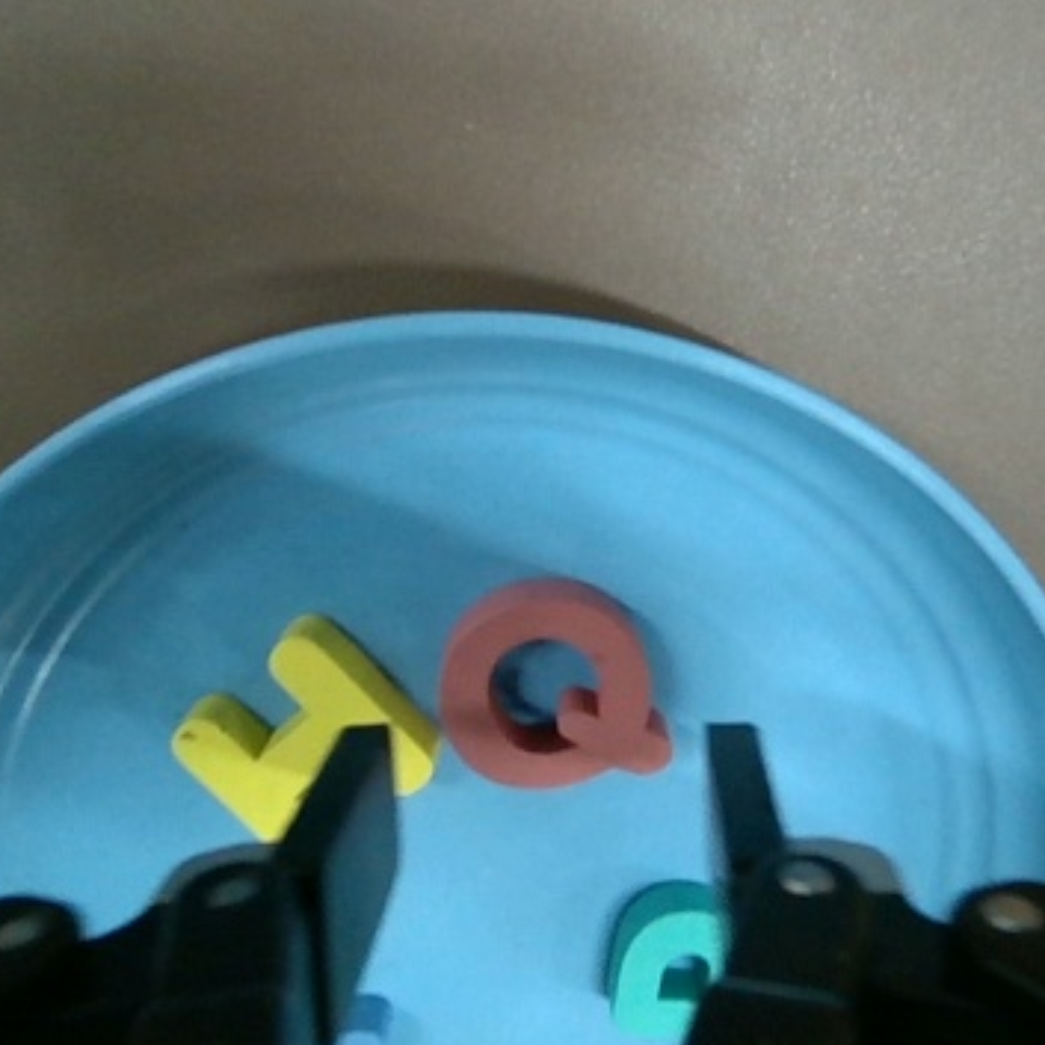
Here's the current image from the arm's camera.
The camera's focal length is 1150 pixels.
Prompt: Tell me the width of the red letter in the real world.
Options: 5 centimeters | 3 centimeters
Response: 3 centimeters

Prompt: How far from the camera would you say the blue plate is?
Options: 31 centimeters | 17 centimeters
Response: 17 centimeters

